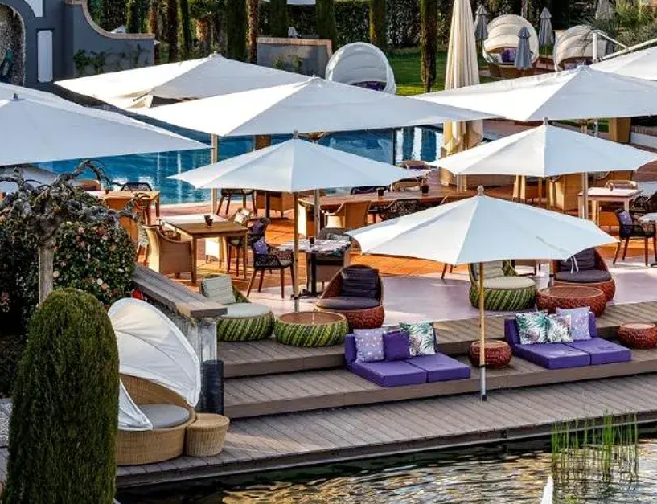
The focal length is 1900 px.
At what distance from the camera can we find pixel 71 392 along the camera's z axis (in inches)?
460

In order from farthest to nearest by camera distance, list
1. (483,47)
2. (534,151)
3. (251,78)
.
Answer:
1. (483,47)
2. (251,78)
3. (534,151)

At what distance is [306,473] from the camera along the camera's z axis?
60.6 feet

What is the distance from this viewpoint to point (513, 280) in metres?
23.3

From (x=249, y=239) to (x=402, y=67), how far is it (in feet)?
90.9

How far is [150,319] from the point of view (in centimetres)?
1879

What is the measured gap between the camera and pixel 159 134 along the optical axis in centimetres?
2322

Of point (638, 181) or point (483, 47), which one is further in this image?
point (483, 47)

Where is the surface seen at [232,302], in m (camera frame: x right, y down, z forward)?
(-1.13, 0.59, 22.45)

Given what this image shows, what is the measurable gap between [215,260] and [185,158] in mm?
12586

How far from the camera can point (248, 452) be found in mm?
18577

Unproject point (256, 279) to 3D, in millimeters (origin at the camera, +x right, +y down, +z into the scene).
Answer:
(-935, 352, 24762)

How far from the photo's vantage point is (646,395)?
806 inches

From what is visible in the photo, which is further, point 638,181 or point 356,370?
point 638,181

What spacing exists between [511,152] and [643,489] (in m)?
7.34

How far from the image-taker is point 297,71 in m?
44.9

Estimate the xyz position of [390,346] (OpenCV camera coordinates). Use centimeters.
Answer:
(68, 103, 2093)

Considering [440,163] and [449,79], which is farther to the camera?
[449,79]

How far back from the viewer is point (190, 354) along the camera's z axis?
18.7m

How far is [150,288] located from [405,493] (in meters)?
4.58

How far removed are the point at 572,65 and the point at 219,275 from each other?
19.6 meters

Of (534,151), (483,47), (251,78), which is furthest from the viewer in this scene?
(483,47)

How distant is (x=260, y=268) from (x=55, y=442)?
12.7 metres
